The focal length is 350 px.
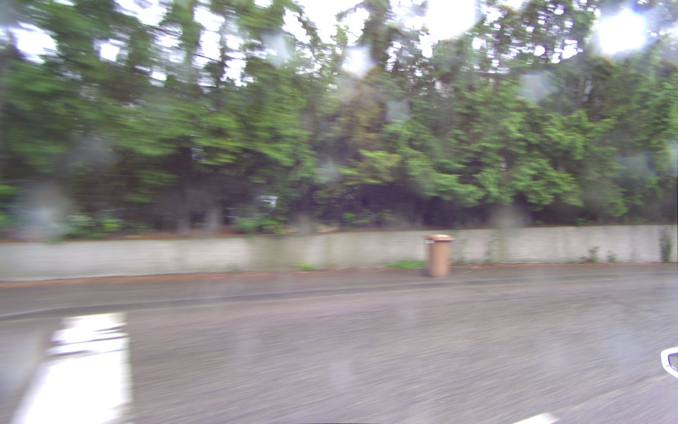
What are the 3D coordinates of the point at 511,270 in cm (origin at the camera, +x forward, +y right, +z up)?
(924, 453, -141)

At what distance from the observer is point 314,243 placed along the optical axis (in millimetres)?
8397

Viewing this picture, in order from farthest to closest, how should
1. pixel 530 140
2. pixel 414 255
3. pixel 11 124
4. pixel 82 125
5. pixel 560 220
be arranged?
pixel 560 220, pixel 530 140, pixel 414 255, pixel 11 124, pixel 82 125

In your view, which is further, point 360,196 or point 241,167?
point 360,196

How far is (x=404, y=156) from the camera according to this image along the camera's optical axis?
8765 mm

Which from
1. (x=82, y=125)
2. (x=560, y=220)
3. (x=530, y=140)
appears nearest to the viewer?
(x=82, y=125)

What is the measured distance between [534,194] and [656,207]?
25.6ft

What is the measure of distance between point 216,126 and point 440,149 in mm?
5693

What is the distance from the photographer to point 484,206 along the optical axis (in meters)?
10.8

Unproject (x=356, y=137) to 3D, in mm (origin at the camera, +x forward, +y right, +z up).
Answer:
(8216, 343, 1739)

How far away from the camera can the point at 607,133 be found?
1254cm

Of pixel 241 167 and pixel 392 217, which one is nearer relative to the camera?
pixel 241 167

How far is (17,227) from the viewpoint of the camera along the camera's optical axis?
21.3ft

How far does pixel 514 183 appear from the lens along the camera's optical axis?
29.1 ft

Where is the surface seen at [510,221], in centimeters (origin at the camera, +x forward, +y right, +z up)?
(1142, 556, -22)

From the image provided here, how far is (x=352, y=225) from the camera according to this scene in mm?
9121

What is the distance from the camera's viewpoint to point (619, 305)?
20.3ft

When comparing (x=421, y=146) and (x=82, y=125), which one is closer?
(x=82, y=125)

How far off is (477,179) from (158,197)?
7.55 meters

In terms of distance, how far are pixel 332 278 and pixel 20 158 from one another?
660 cm

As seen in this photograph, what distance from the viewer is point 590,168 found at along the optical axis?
10.1m

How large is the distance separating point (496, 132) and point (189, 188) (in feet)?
24.4

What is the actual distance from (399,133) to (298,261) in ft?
12.1
